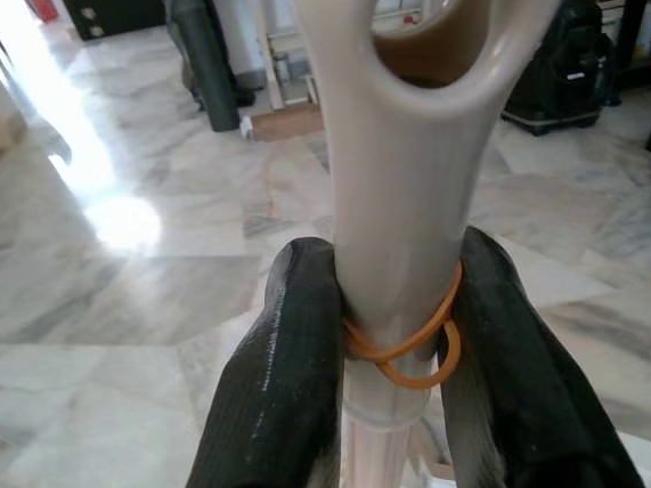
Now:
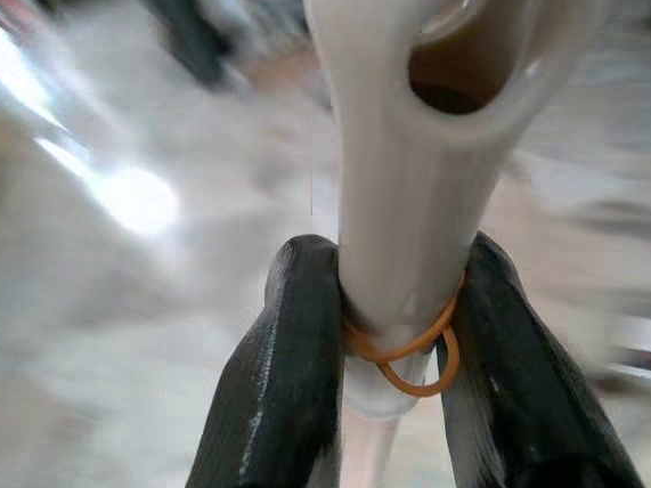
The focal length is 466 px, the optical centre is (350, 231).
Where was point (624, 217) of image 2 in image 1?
[606, 316]
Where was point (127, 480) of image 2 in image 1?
out of view
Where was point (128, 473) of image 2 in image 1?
out of view
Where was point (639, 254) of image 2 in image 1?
[618, 356]
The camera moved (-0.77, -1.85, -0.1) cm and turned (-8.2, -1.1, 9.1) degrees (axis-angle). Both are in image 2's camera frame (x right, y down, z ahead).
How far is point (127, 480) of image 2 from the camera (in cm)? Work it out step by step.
Match in image 1: out of view, so can't triangulate
Estimated depth ≈ 84.8 cm
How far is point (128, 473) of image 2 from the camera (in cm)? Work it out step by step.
Match in image 1: out of view, so can't triangulate
Estimated depth ≈ 85.7 cm
